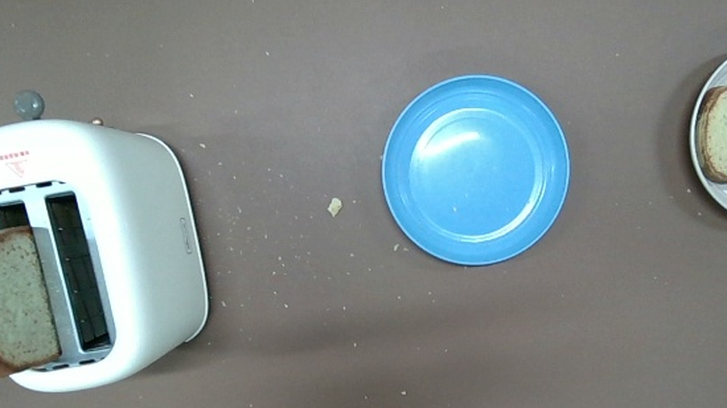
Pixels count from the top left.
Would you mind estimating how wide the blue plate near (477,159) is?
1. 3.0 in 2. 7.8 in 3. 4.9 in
2
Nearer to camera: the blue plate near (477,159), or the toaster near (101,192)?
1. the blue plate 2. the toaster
2
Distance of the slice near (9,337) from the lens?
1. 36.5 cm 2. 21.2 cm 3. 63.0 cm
1
